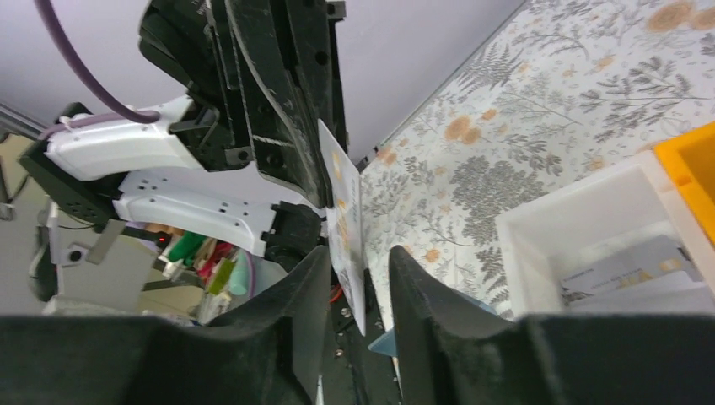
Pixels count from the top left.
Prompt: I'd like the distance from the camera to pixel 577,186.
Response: 27.5 centimeters, roughly.

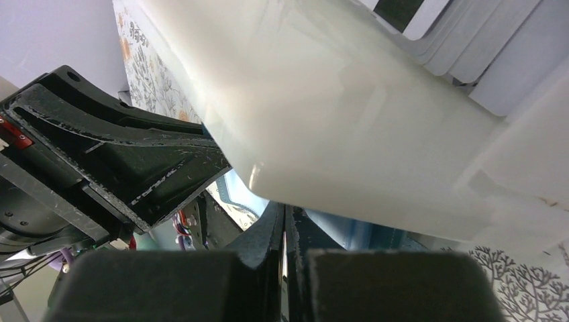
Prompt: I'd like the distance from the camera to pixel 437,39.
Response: 8.5 centimeters, roughly.

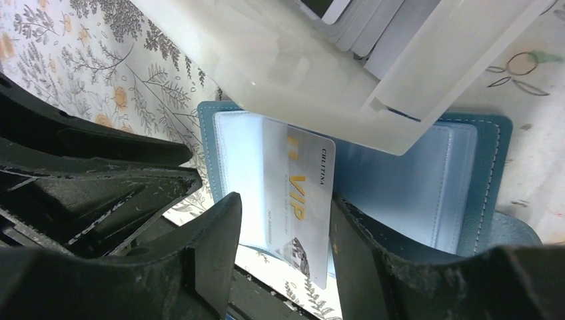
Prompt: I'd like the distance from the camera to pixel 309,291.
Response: 19.6 centimeters, roughly.

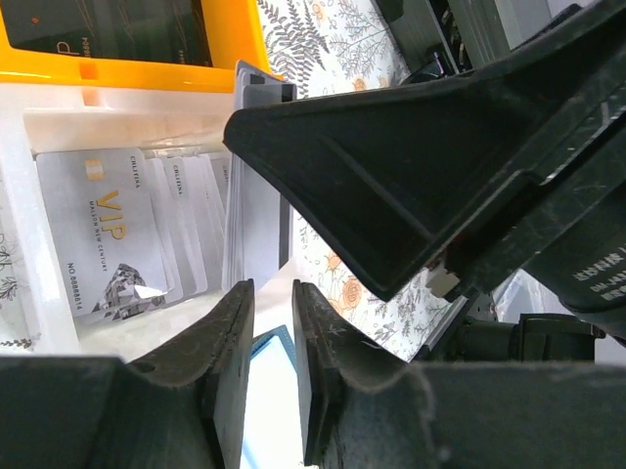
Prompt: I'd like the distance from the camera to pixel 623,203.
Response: 12.2 centimeters, roughly.

